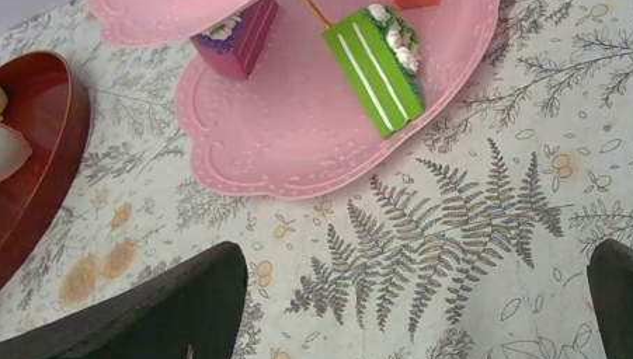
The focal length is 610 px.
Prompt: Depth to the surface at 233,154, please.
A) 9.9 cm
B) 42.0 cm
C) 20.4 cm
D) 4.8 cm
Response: B

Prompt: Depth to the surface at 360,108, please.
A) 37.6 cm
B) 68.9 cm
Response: A

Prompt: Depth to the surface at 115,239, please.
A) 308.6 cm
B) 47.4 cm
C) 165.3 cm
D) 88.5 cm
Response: B

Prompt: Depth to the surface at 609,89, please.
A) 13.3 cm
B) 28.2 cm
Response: B

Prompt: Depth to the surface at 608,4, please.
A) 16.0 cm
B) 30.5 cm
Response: B

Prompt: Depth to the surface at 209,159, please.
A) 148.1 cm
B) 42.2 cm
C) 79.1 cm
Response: B

